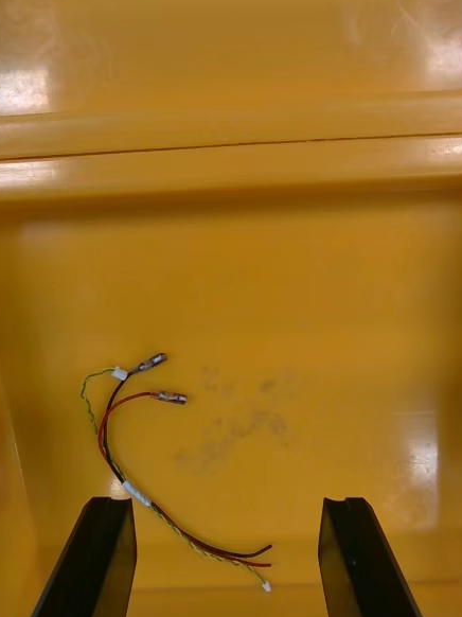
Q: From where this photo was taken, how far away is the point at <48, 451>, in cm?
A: Around 26.5 centimetres.
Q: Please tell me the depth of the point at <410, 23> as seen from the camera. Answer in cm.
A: Around 20.4 centimetres.
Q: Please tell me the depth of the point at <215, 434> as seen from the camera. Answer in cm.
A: Around 26.2 centimetres.
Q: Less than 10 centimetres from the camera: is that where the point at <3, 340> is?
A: No.
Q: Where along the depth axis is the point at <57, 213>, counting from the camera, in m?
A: Around 0.227 metres.
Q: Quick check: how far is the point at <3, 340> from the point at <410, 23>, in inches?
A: Around 10.9 inches.
